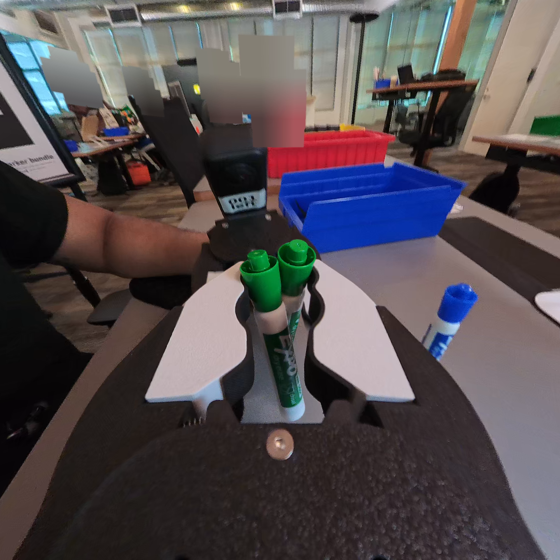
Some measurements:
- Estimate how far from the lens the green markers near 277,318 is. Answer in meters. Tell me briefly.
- About 0.12 metres from the camera.
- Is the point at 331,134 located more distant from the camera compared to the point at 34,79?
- no
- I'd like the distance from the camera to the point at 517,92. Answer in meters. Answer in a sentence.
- It's 3.72 metres away.
